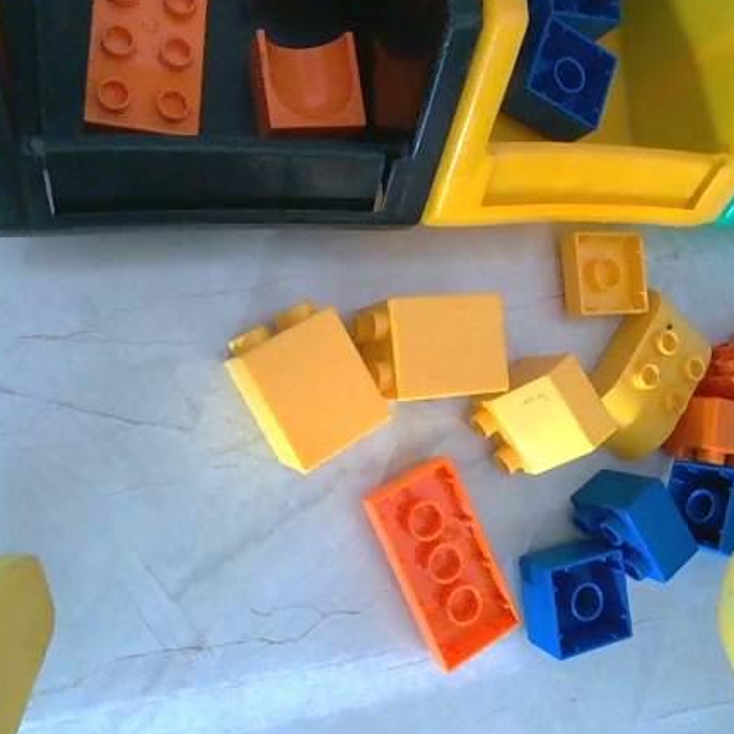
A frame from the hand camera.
Pushing the orange brick at 719,431 rightward: does that bring it nearer the image centre? No.
Does the left half of the photo contain more or less of the orange brick at 719,431 than the right half? Less.
